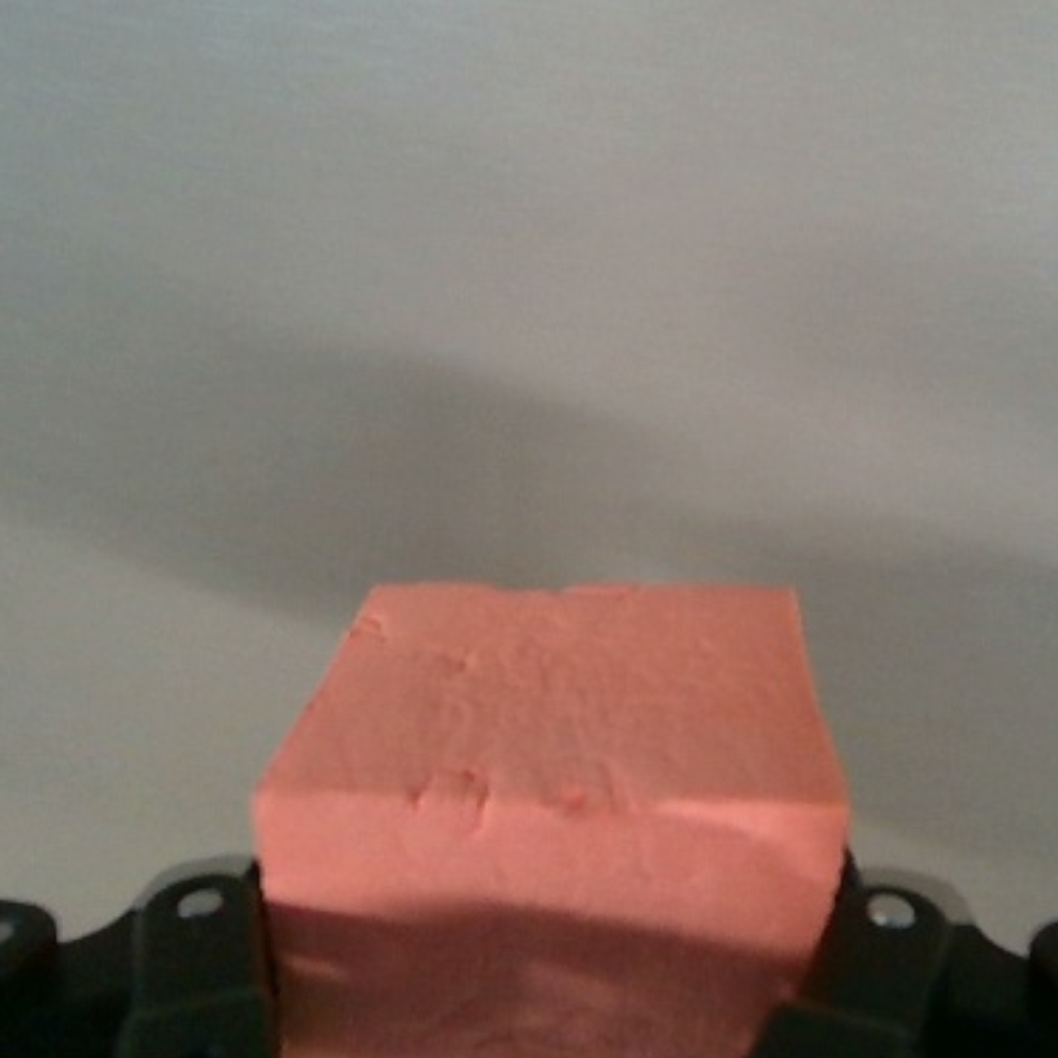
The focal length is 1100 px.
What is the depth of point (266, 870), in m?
0.12
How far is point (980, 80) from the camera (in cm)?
22.4
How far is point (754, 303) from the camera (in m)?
0.24
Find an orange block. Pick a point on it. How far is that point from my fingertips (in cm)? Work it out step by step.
Where the fingertips would meet: pixel (572, 846), depth ≈ 16.4 cm
Orange block: pixel (554, 816), depth ≈ 11.5 cm
Forward = object depth - fingertip depth = 11.5 - 16.4 = -4.9 cm
Right of the fingertips ≈ 0.1 cm
Down from the fingertips ≈ -2.2 cm
Straight-line distance = √(forward² + right² + down²) = √((-4.9)² + 0.1² + (-2.2)²) = 5.4 cm
